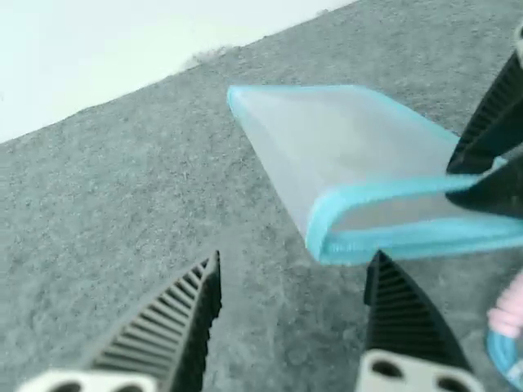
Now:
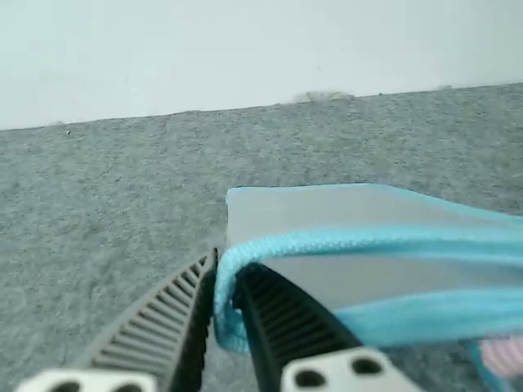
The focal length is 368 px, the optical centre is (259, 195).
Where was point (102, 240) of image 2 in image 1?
[29, 269]
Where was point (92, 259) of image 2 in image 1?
[25, 290]
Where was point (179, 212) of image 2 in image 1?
[98, 216]
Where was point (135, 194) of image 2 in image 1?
[50, 213]
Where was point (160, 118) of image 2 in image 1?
[55, 126]
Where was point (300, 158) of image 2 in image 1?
[202, 125]
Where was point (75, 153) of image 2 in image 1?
out of view
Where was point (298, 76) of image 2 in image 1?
[178, 42]
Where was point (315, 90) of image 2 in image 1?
[199, 50]
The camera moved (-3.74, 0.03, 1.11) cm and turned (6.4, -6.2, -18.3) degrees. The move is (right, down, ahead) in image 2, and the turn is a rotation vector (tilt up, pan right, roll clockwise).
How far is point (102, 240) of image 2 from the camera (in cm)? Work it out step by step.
Same point in image 1: (29, 269)
Lens distortion: small
Without the rotation = (29, 269) rotated by (-6.4, 6.2, 18.3) degrees = (60, 239)
Disparity in x = 60 - 102 = -42 px
Pixels from centre = 60 - 259 = -199 px
Depth = (focal length * move right - pixels from centre * move ahead) / disparity = (368 * (-3.74) - (-199) * 1.11) / (-42) = (-1376.32 - (-220.89)) / (-42) = -1155.43 / (-42) = 27.5 cm
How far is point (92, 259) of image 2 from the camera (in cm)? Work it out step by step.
Same point in image 1: (25, 290)
Lens distortion: small
Without the rotation = (25, 290) rotated by (-6.4, 6.2, 18.3) degrees = (49, 257)
Disparity in x = 49 - 92 = -43 px
Pixels from centre = 49 - 259 = -210 px
Depth = (focal length * move right - pixels from centre * move ahead) / disparity = (368 * (-3.74) - (-210) * 1.11) / (-43) = (-1376.32 - (-233.1)) / (-43) = -1143.22 / (-43) = 26.6 cm
